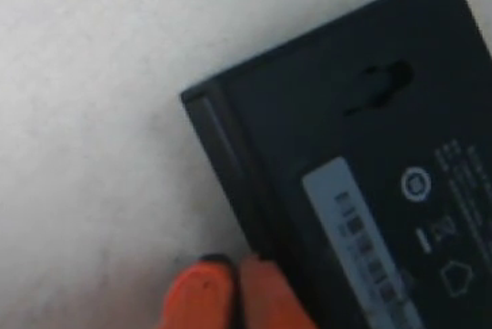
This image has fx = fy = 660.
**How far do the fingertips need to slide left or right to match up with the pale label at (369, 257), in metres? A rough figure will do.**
Right: 0.02 meters

